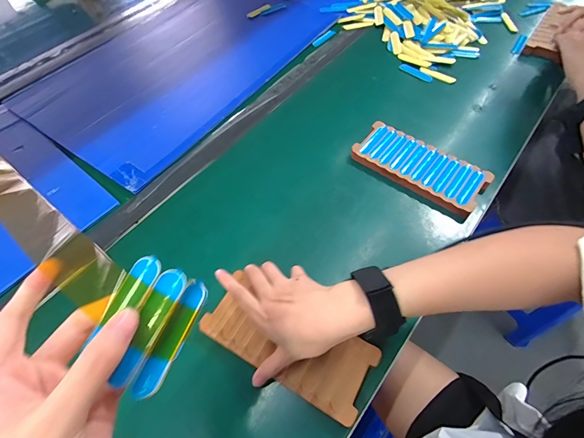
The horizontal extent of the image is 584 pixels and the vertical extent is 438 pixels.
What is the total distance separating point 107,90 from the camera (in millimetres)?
595

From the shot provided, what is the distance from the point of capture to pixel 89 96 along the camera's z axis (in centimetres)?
58.6

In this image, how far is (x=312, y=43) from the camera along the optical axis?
0.638 m

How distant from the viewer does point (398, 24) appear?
62.3 cm

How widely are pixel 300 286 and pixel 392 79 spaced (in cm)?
44.5

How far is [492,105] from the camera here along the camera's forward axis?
19.78 inches

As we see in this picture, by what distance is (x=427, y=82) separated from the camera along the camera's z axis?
0.543 metres

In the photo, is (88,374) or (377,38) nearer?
(88,374)

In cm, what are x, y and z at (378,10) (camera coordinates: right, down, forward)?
(18.1, -43.7, 65.9)

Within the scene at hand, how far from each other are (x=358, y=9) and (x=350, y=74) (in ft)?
0.727

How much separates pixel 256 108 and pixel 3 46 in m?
0.642

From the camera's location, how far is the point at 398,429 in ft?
1.647

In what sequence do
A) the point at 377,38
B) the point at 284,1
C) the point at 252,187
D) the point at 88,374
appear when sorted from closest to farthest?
the point at 88,374 → the point at 252,187 → the point at 377,38 → the point at 284,1

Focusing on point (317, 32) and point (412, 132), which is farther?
point (317, 32)

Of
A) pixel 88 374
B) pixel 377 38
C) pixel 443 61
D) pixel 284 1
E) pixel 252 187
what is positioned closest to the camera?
pixel 88 374

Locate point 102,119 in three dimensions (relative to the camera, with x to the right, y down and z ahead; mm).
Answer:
(-336, -175, 554)

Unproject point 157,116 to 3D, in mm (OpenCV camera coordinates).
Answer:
(-232, -178, 542)

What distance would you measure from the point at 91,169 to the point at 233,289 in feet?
1.100

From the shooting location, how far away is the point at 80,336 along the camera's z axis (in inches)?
6.41

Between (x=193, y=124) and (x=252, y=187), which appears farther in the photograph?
(x=193, y=124)

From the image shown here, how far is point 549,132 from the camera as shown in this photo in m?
0.649

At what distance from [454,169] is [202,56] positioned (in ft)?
1.740

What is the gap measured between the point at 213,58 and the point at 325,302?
573mm
